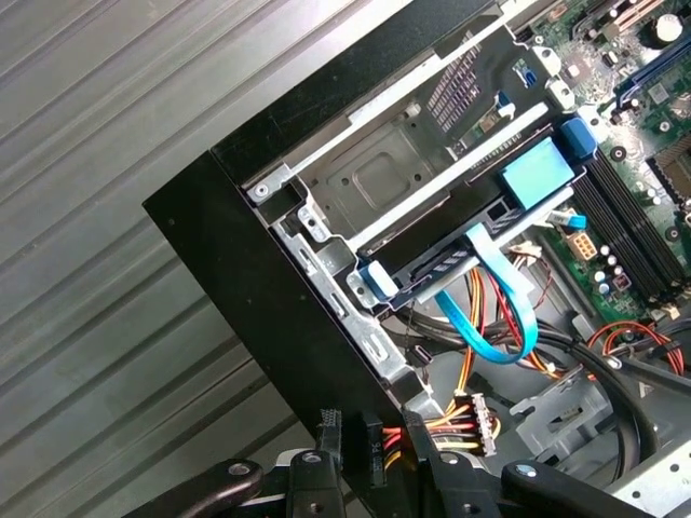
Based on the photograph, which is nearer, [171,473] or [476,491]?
[476,491]

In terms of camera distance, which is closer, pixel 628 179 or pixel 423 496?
pixel 423 496

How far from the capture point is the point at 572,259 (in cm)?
32.5

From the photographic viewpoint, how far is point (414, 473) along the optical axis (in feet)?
0.392

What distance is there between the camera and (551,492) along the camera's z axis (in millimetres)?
91

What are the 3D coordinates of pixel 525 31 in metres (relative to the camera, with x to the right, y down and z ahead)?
(0.133, -0.173, 0.313)

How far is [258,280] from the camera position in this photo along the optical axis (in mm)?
169

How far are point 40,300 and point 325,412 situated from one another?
0.307m

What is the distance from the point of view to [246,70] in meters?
0.343

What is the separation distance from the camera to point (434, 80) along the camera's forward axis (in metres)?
0.276

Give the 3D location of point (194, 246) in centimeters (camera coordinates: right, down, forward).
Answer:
(-6.0, -0.7, 16.9)

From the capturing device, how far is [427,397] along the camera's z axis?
176 millimetres

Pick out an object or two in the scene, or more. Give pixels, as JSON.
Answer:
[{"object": "blue ribbon cable", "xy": [524, 315]}]

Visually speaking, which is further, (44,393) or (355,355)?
(44,393)

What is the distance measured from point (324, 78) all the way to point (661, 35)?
0.994ft

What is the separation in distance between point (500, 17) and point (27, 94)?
36.6cm

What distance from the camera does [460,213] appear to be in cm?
18.8

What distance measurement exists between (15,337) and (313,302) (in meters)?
0.318
